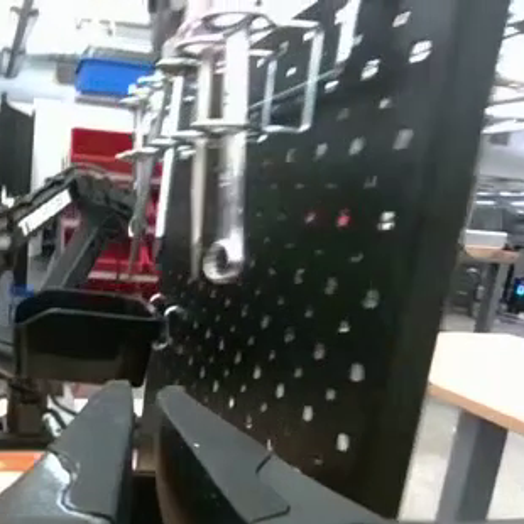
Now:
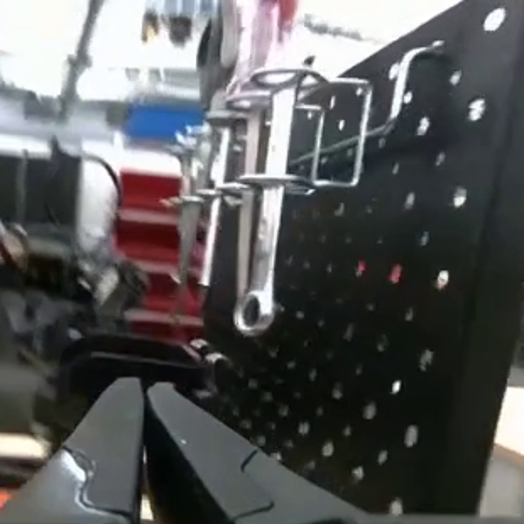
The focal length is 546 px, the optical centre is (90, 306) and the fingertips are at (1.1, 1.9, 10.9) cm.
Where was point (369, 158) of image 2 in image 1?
[319, 102]
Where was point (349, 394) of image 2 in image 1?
[299, 337]
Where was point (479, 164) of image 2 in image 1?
[422, 106]
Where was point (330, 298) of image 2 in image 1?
[281, 244]
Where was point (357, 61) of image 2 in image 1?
[307, 6]
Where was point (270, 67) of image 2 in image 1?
[221, 9]
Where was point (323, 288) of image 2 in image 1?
[274, 234]
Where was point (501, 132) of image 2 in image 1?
[444, 73]
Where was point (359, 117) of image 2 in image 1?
[307, 62]
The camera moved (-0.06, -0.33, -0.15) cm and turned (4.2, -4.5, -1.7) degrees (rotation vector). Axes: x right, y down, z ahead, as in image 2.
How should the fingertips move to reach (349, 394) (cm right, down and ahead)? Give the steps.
Same point in image 1: (299, 337)
Lens distortion: small
Without the rotation = (299, 337) rotated by (-4.2, 4.5, 1.7) degrees = (350, 386)
Disparity in y = 386 - 394 = -8 px, too small to triangulate
Estimated depth ~ 21.7 cm
Right of the camera = (x - centre x) * depth / focal length = (349 - 90) * 21.7 / 546 = 10.3 cm
Down from the camera = (y - centre y) * depth / focal length = (394 - 306) * 21.7 / 546 = 3.5 cm
From the fingertips = (right, down, depth) - fingertips = (10.3, 3.5, 21.7) - (1.1, 1.9, 10.9) = (9.2, 1.6, 10.8) cm
Between the fingers? no
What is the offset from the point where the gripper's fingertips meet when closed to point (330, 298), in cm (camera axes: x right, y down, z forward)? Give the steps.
Same point in image 1: (281, 244)
Lens distortion: small
Without the rotation = (281, 244) rotated by (-4.2, 4.5, 1.7) degrees = (331, 289)
Disparity in y = 289 - 298 = -9 px, too small to triangulate
Estimated depth ~ 23.3 cm
Right of the camera = (x - centre x) * depth / focal length = (330 - 90) * 23.3 / 546 = 10.2 cm
Down from the camera = (y - centre y) * depth / focal length = (298 - 306) * 23.3 / 546 = -0.3 cm
From the fingertips = (right, down, depth) - fingertips = (10.2, -0.3, 23.3) - (1.1, 1.9, 10.9) = (9.1, -2.2, 12.4) cm
Between the fingers? no
